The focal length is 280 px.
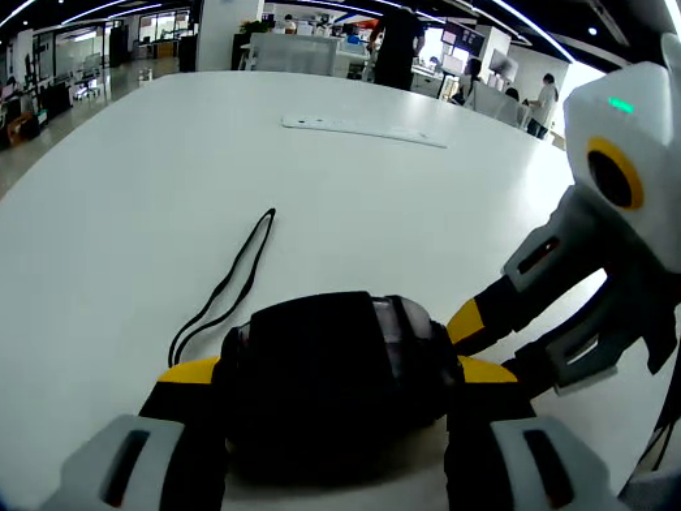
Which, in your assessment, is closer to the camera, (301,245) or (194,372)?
(194,372)

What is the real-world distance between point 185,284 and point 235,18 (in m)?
5.377

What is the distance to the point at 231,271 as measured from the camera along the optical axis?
17.0 centimetres

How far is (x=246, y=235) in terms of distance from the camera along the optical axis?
8.01 inches

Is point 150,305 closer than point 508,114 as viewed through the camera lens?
Yes

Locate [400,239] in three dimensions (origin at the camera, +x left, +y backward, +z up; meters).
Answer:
(-0.052, -0.234, 0.014)

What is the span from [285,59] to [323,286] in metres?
1.525

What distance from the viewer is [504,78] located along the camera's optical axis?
2.935m

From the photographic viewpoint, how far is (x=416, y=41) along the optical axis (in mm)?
2050

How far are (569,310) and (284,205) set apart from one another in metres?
0.305

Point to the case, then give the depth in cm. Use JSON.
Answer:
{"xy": [336, 376], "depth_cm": 6.3}

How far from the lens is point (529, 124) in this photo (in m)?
3.010

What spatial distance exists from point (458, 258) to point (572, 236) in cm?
13.3

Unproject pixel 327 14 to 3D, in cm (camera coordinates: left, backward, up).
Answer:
(35.5, -442.8, 536.6)

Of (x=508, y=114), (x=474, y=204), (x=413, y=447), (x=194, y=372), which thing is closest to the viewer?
(x=194, y=372)

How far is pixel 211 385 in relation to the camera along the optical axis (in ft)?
0.257

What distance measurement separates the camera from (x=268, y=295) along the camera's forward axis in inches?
6.69

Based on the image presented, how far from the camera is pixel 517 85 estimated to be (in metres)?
4.241
